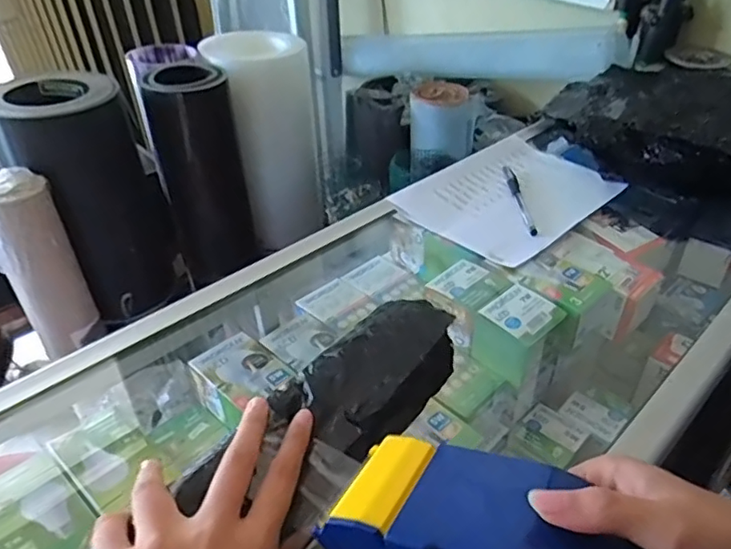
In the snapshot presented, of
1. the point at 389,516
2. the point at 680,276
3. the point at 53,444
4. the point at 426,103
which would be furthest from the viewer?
the point at 426,103

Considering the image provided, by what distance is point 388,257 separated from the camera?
0.70 metres

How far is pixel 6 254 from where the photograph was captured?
3.646 feet

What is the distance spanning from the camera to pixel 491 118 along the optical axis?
1356 millimetres

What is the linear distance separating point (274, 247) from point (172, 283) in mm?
257

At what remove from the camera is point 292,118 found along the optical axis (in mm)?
1465

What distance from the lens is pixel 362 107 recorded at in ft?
3.84

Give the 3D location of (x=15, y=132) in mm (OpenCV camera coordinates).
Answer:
(-600, -241, 1125)

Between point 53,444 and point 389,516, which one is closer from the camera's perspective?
point 389,516

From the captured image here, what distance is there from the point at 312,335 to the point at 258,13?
5.018 feet

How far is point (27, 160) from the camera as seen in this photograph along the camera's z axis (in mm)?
1147

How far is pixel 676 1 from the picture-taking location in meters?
1.07

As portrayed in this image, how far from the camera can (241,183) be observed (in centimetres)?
140.1

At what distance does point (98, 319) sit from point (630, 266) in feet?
3.51

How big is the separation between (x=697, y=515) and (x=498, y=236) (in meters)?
0.42

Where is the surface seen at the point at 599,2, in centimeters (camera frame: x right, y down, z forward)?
(46.9, -54.0, 117.3)

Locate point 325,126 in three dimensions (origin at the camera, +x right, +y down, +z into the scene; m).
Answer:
(-0.116, -0.450, 1.882)

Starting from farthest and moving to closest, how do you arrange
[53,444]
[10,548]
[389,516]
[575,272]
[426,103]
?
1. [426,103]
2. [575,272]
3. [53,444]
4. [10,548]
5. [389,516]

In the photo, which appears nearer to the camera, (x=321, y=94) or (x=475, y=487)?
(x=475, y=487)

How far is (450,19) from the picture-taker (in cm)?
160.9

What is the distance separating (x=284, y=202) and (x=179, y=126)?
1.080 feet

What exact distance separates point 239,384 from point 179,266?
94.7 centimetres
